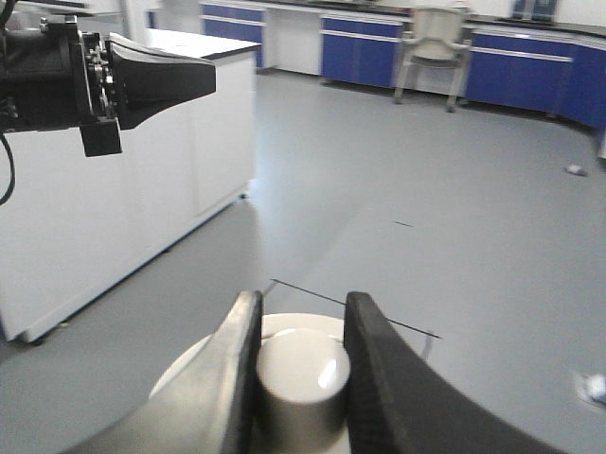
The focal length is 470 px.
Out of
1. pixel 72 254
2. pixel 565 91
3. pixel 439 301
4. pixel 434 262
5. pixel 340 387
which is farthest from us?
pixel 565 91

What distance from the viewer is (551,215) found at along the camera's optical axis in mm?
2508

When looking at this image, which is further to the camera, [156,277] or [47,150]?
[156,277]

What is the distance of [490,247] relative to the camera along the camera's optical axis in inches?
86.05

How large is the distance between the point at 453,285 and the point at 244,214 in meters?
1.045

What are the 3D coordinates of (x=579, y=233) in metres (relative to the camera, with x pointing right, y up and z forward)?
(1.392, -0.106, 2.351)

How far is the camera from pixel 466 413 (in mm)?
70

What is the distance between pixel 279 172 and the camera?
285.7 centimetres

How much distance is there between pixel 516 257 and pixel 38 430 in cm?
191.5

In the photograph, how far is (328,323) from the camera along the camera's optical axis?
164mm

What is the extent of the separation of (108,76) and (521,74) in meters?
4.486

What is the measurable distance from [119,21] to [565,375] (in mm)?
1885

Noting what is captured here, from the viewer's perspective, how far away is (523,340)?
5.376ft

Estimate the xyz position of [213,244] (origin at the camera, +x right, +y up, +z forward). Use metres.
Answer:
(-0.386, -0.146, 2.086)

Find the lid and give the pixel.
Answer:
(285, 324)

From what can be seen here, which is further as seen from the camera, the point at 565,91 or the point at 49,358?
the point at 565,91

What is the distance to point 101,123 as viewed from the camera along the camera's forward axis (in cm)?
28.3

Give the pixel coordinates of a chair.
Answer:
(436,43)

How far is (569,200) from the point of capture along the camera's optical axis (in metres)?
2.690
